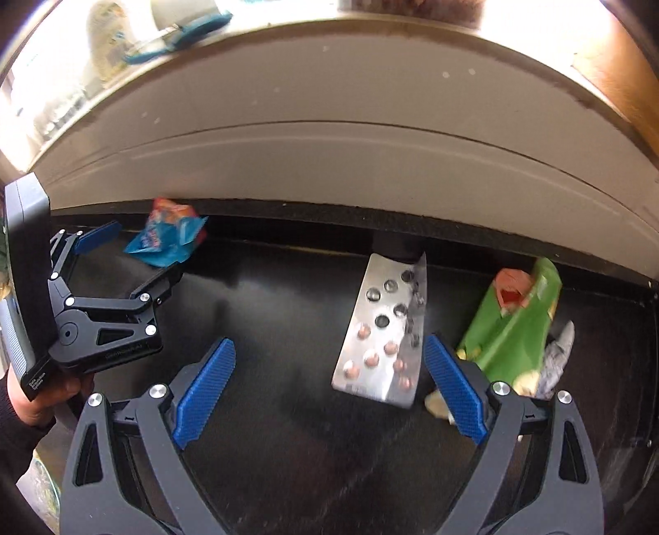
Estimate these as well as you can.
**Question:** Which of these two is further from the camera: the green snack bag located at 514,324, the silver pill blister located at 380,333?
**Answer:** The silver pill blister

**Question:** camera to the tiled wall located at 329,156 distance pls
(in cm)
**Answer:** ~14.5 centimeters

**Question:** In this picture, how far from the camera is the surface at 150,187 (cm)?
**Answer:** ~19.9 centimeters

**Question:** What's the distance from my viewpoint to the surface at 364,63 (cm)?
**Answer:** ~8.6 centimeters

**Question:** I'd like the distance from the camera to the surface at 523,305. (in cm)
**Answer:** ~12.4 centimeters

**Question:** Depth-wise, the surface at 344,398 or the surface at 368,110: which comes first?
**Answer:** The surface at 368,110

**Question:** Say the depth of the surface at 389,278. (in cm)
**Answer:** ~19.5 centimeters

